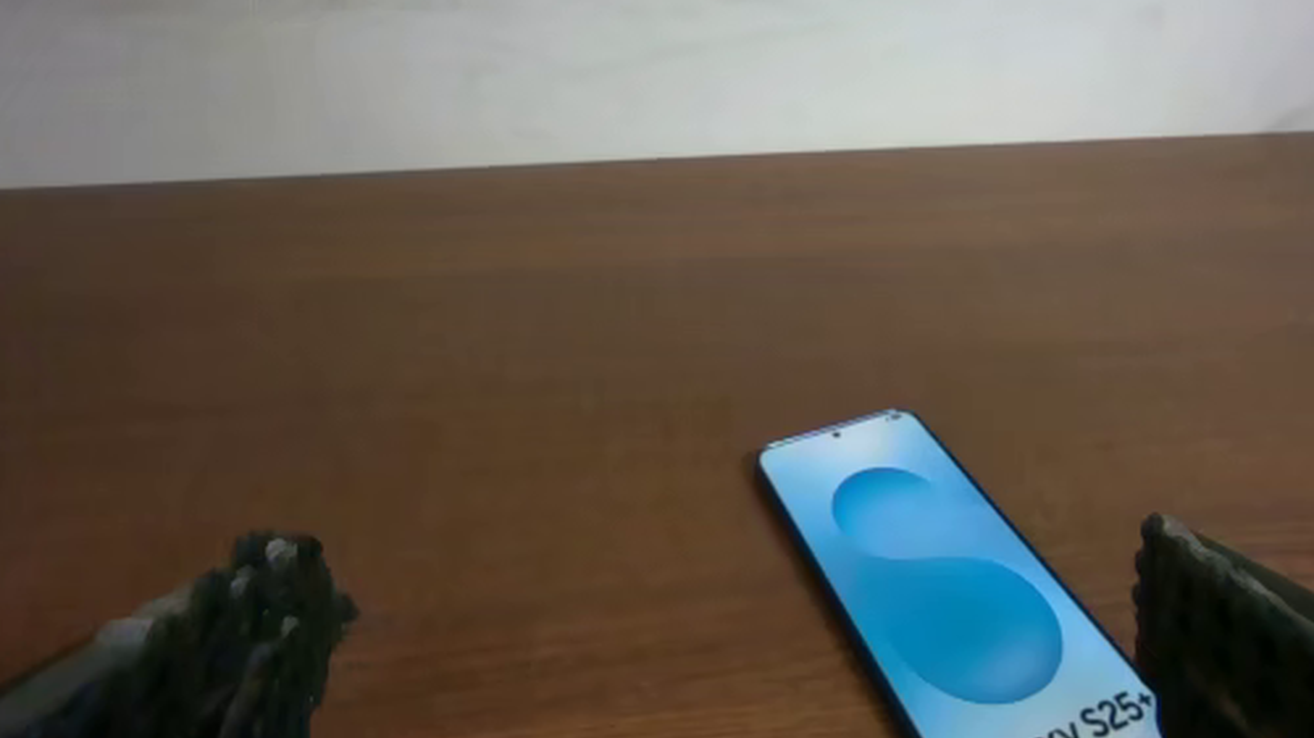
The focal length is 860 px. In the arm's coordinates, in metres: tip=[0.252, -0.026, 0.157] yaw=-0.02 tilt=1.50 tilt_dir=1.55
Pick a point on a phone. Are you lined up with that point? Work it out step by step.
Phone: pixel (999, 665)
Where the gripper would land if lowered vertically: below the image
Gap right in the image ≈ 0.085 m
Gap up in the image ≈ 0.108 m
Image right, in the arm's axes = (cos(yaw), sin(yaw)) = (cos(-0.02), sin(-0.02)) = (1.000, -0.020)
Image up, in the arm's axes = (-sin(yaw), cos(yaw)) = (0.020, 1.000)
Move = gap right × image right + gap up × image up = 0.085 × (1.000, -0.020) + 0.108 × (0.020, 1.000) = (0.087, 0.106) m
New position = tip + move = (0.252, -0.026) + (0.087, 0.106) = (0.339, 0.080) m
Distance to move = √(0.087² + 0.106²) = 0.137 m
Lined up (within 0.02 m)? 0.137 ≥ 0.02, so no
